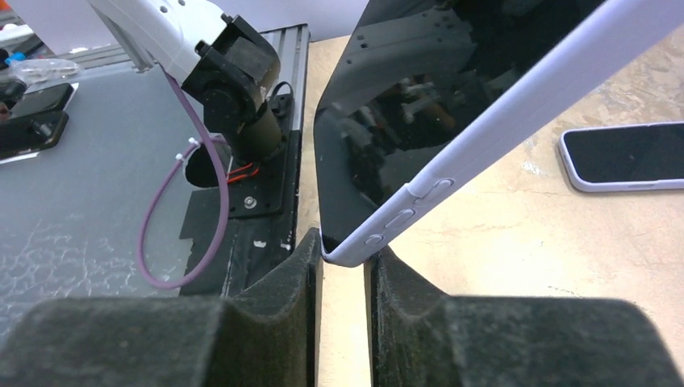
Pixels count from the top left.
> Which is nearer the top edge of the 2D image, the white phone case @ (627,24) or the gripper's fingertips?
the white phone case @ (627,24)
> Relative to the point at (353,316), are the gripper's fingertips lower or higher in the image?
higher
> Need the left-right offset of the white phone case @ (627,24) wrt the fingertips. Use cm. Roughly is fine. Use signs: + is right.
4
